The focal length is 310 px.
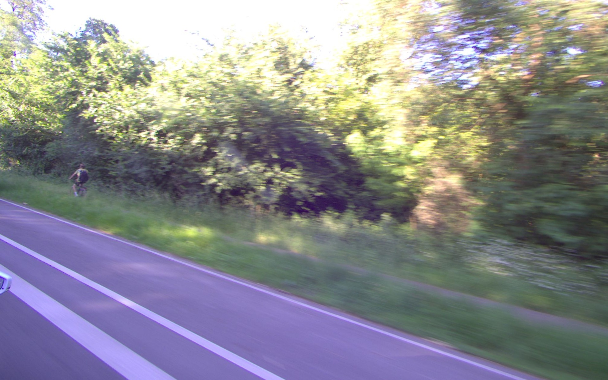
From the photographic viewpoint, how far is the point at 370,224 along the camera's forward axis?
12.6 m

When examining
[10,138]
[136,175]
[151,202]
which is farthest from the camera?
[10,138]

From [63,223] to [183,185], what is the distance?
6.95 meters

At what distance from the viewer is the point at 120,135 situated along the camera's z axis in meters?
17.3

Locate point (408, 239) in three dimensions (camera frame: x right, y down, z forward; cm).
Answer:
(337, 130, 1019)

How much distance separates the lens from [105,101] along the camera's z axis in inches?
602

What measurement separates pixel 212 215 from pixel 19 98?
70.9 ft

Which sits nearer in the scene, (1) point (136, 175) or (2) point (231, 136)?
(2) point (231, 136)

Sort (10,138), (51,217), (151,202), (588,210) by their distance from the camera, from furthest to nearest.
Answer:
(10,138)
(151,202)
(51,217)
(588,210)

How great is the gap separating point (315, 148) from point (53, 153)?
68.3 ft

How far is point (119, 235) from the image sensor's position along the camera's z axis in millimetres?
8109

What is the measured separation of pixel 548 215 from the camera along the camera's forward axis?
820 cm

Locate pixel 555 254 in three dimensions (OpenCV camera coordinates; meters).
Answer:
(7.65, 1.64, 9.55)

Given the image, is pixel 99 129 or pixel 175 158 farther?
pixel 99 129

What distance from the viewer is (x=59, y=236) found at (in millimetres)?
7027

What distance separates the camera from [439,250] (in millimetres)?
9452

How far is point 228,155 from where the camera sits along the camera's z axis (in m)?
12.7

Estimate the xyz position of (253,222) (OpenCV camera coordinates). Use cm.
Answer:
(-193, 86, 1158)

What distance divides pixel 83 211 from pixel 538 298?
42.4 feet

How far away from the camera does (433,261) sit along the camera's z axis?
829 centimetres

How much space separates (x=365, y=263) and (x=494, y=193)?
4898 mm

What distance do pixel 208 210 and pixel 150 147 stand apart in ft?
15.2
